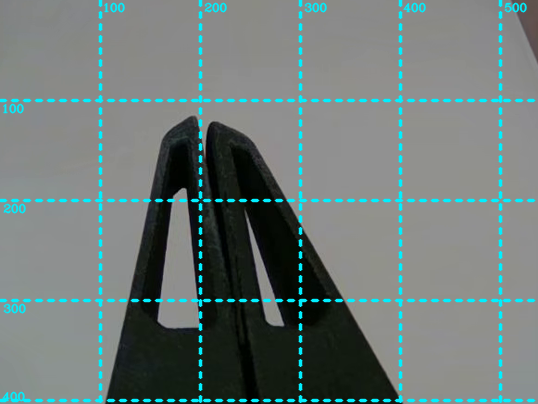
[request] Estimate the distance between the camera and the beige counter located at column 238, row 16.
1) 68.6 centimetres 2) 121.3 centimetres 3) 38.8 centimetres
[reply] 3) 38.8 centimetres
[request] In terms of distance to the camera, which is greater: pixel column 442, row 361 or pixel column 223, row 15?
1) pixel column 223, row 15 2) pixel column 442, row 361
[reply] 1) pixel column 223, row 15
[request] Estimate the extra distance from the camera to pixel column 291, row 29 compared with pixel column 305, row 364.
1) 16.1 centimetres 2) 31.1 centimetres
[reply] 2) 31.1 centimetres
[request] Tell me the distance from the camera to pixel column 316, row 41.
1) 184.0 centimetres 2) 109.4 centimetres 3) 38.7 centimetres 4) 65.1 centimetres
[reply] 3) 38.7 centimetres
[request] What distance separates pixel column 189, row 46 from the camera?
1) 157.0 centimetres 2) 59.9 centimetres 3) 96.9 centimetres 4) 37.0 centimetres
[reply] 4) 37.0 centimetres
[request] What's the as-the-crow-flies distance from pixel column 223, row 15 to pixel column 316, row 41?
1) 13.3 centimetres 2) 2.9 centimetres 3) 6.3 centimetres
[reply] 3) 6.3 centimetres
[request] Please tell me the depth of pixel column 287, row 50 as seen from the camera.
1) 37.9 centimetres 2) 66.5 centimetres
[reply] 1) 37.9 centimetres
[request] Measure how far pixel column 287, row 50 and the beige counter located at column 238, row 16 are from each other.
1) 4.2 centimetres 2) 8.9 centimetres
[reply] 1) 4.2 centimetres
